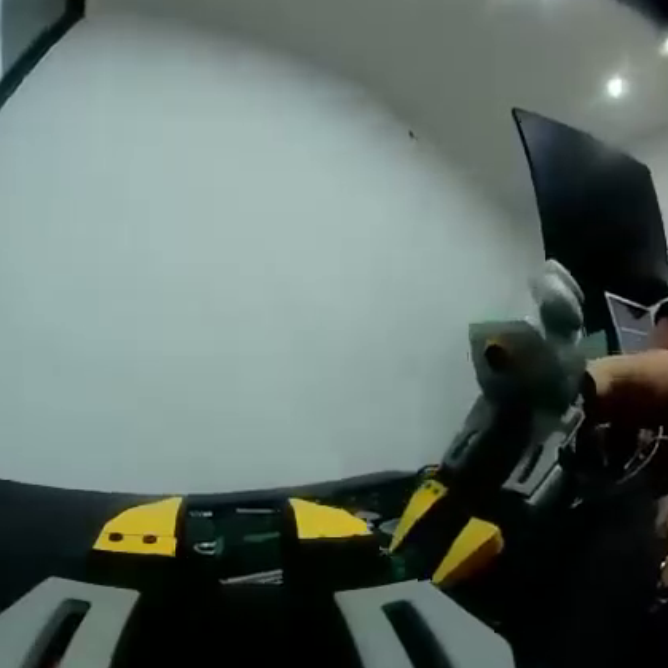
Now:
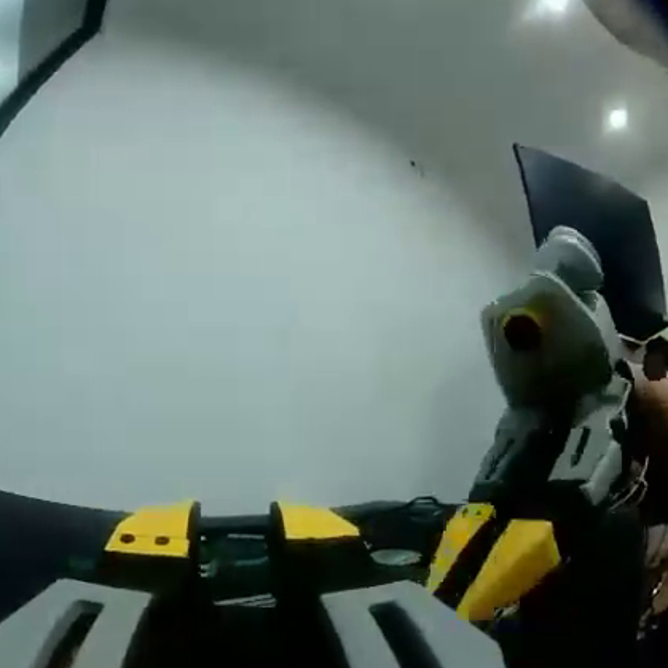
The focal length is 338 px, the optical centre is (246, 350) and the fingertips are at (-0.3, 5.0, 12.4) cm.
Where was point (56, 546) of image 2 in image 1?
[52, 535]
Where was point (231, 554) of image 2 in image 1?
[239, 529]
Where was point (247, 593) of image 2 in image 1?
[257, 570]
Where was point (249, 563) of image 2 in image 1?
[258, 538]
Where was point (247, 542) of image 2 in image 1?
[256, 517]
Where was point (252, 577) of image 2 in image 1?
[261, 553]
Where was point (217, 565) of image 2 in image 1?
[224, 542]
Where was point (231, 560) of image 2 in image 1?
[239, 536]
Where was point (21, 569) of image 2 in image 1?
[18, 561]
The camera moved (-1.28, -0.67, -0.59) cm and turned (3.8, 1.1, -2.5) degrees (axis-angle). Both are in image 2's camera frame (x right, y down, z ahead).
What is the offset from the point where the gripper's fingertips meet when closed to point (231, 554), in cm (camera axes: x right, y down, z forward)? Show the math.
Match in image 1: (239, 529)
Lens distortion: too large to triangulate
Depth ≈ 28.6 cm
Right of the camera ≈ -1.4 cm
Down from the camera ≈ 19.8 cm
From the fingertips = (right, down, depth) - fingertips = (-1.4, 19.8, 28.6) - (-0.3, 5.0, 12.4) = (-1.1, 14.8, 16.2) cm
Is that point where the fingertips would close? no
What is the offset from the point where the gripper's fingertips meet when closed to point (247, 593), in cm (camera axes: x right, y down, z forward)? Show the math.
Match in image 1: (257, 570)
Lens distortion: too large to triangulate
Depth ≈ 19.4 cm
Right of the camera ≈ 0.1 cm
Down from the camera ≈ 17.2 cm
From the fingertips = (right, down, depth) - fingertips = (0.1, 17.2, 19.4) - (-0.3, 5.0, 12.4) = (0.4, 12.2, 7.0) cm
Is that point where the fingertips would close? no
